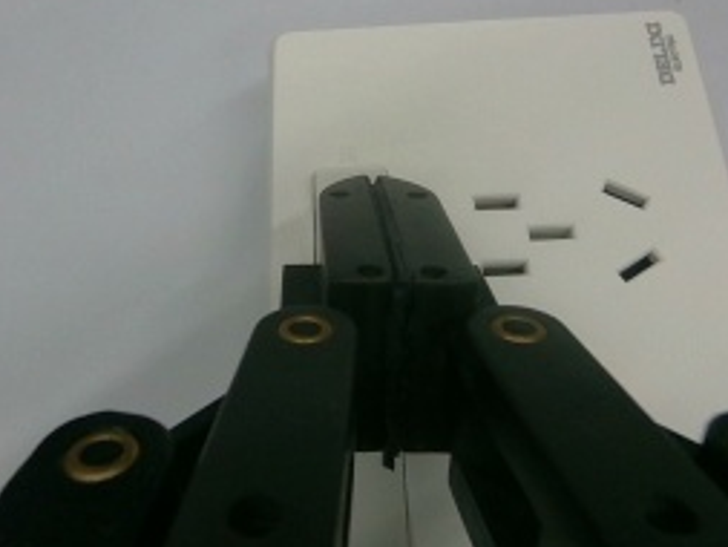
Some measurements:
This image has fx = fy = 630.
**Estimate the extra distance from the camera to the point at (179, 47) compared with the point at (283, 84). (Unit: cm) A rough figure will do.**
3

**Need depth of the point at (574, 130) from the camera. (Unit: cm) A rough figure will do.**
13

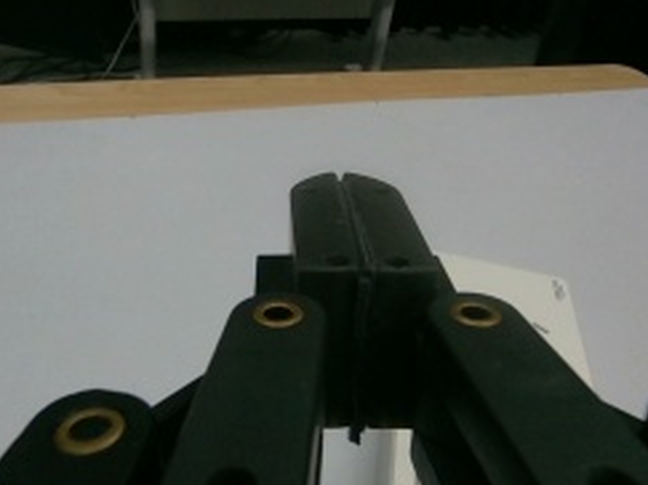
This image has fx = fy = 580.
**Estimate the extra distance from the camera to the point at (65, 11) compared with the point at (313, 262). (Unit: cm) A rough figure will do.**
172

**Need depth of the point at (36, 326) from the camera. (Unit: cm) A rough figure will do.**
27

